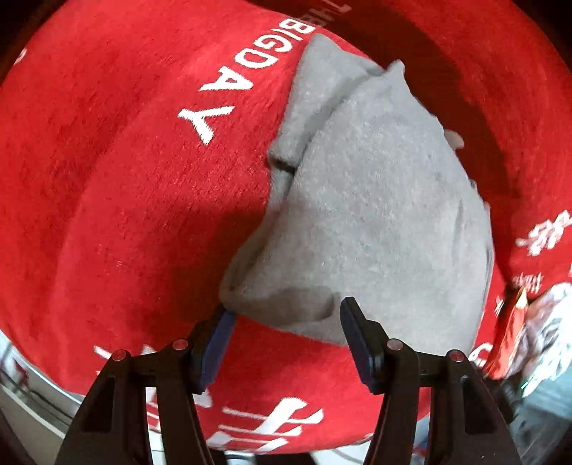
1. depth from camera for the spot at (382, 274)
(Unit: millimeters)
146 mm
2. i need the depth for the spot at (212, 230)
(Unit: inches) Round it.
5 in
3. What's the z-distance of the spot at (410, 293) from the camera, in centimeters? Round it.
16 cm
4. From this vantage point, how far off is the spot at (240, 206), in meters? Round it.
0.12 m
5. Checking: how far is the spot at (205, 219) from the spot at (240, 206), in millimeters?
21 mm
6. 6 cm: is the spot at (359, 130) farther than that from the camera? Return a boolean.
True
